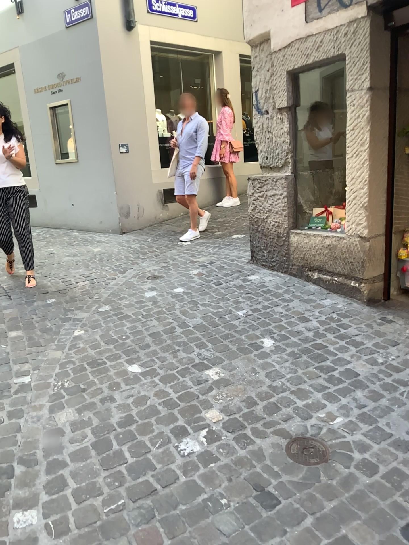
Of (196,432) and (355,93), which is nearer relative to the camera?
(196,432)

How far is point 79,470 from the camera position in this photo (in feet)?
6.10

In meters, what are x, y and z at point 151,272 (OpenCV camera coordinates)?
(-0.52, 0.02, 4.39)

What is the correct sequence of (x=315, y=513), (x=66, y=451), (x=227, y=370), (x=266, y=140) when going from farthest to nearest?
(x=266, y=140) > (x=227, y=370) > (x=66, y=451) > (x=315, y=513)

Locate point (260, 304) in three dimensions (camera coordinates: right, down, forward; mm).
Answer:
(410, 252, 3406)

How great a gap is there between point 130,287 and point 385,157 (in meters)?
2.31

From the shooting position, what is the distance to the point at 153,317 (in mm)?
3338

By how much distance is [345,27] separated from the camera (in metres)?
3.07

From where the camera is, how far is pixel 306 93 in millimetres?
3744

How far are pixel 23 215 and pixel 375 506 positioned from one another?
3812mm

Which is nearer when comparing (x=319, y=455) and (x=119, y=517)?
(x=119, y=517)

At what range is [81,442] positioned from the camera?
6.63 feet

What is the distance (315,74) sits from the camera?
363 cm

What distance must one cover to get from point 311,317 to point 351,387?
0.86 meters

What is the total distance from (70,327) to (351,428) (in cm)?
205

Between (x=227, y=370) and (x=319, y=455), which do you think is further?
(x=227, y=370)

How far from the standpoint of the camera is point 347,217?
3311 millimetres

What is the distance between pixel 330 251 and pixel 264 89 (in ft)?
4.75

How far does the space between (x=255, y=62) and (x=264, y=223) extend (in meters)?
1.36

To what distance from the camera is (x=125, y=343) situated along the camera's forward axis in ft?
9.71

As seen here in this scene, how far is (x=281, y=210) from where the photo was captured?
3.90 m

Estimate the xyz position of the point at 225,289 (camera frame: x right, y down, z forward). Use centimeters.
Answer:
(17, 15, 375)

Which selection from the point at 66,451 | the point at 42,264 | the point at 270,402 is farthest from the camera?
the point at 42,264
